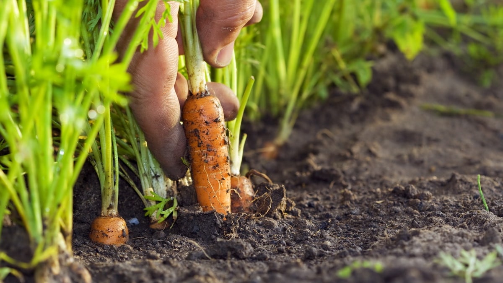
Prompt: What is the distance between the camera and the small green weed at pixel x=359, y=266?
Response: Approx. 30.8 cm.

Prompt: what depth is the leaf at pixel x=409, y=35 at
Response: Approx. 59.7 cm.

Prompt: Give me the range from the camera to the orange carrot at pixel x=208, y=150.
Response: Approx. 39.3 cm.

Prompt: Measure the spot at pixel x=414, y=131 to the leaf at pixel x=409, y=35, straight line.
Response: Approx. 8.1 cm.

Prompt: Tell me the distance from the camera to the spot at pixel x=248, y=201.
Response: Approx. 41.4 cm.

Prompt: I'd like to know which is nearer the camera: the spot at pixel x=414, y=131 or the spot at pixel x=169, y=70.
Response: The spot at pixel x=169, y=70.

